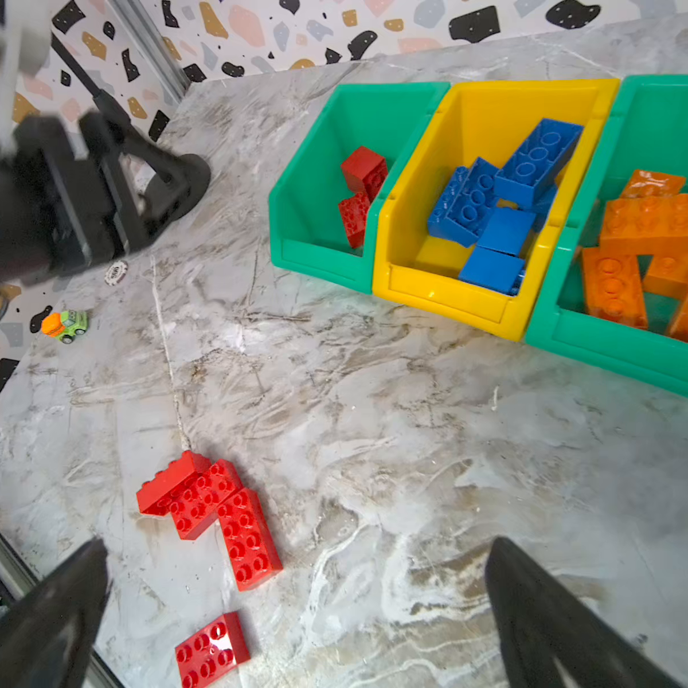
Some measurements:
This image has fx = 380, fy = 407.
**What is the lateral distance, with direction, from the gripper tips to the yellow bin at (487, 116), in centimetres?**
right 16.1

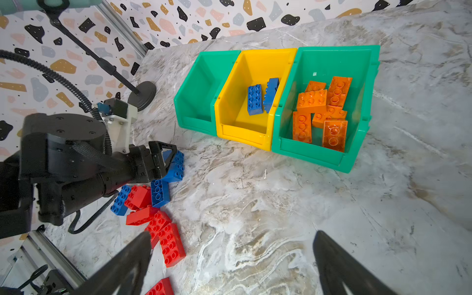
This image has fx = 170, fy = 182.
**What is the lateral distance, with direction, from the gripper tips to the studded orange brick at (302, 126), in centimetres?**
right 12.9

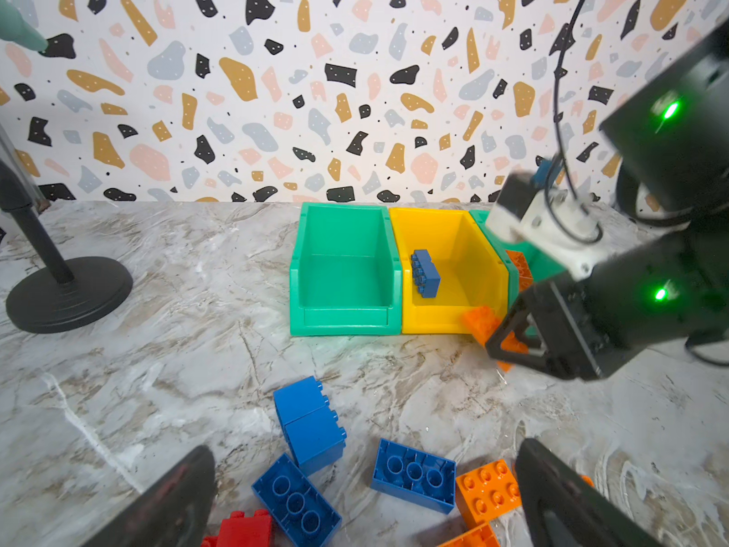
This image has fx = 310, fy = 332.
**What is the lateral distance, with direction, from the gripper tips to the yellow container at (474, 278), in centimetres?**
right 14.5

